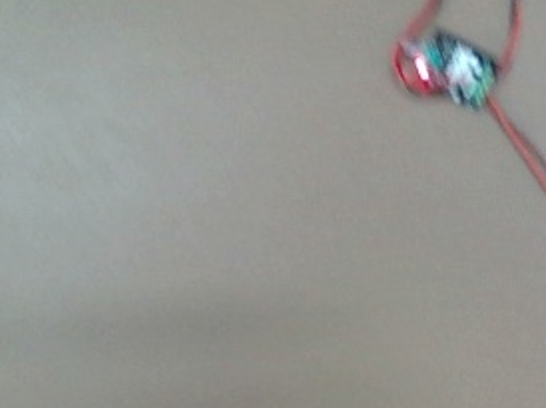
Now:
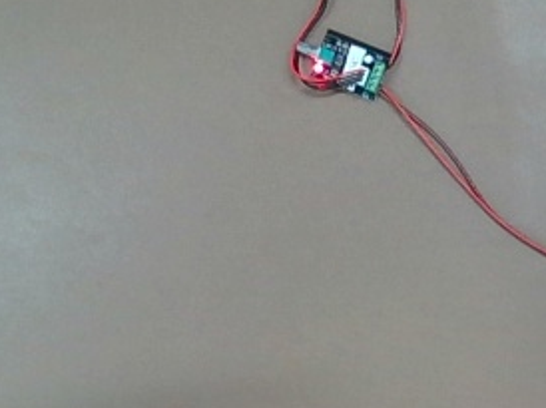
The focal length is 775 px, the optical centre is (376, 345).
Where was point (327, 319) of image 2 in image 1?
[402, 328]
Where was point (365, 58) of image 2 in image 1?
[472, 64]
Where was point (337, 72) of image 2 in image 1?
[441, 75]
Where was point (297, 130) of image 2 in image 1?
[393, 132]
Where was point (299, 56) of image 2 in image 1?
[403, 53]
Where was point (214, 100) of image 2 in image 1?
[310, 92]
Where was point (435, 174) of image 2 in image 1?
[531, 192]
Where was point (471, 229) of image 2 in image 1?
out of view
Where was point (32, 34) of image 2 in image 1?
[133, 7]
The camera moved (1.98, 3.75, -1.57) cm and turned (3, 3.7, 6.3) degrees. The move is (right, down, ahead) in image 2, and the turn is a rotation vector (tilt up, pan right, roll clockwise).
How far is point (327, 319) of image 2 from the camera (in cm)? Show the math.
In image 1: (402, 328)
Lens distortion: small
With the camera's turn undone = (402, 328) rotated by (-3, -3.7, -6.3) degrees = (352, 369)
Shift in y = 369 - 319 = 50 px
Pixels from centre = 369 - 345 = 24 px
Depth = (focal length * move down - pixels from centre * move ahead) / shift = (775 * 3.75 - 24 * (-1.57)) / 50 = (2906.25 - (-37.68)) / 50 = 2943.93 / 50 = 58.9 cm
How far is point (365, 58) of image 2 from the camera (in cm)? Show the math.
In image 1: (472, 64)
Lens distortion: small
With the camera's turn undone = (472, 64) rotated by (-3, -3.7, -6.3) degrees = (392, 104)
Shift in y = 104 - 58 = 46 px
Pixels from centre = 104 - 345 = -241 px
Depth = (focal length * move down - pixels from centre * move ahead) / shift = (775 * 3.75 - (-241) * (-1.57)) / 46 = (2906.25 - 378.37) / 46 = 2527.88 / 46 = 55.0 cm
